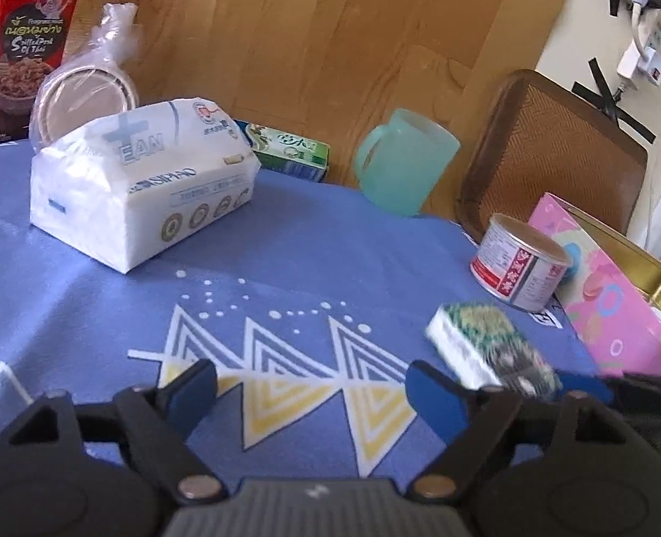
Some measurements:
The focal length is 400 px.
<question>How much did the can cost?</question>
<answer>Can't tell from the photo.</answer>
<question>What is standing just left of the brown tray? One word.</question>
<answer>Mug</answer>
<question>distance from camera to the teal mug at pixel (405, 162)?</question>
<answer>About 40.0 centimeters</answer>
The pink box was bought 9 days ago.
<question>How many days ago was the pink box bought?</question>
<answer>The pink box was bought 9 days ago.</answer>
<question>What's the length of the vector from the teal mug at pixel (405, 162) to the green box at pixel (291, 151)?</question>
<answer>About 12.1 centimeters</answer>
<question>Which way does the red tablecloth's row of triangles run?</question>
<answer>The tablecloth is blue, not red, and its row of triangles runs roughly left to right.</answer>
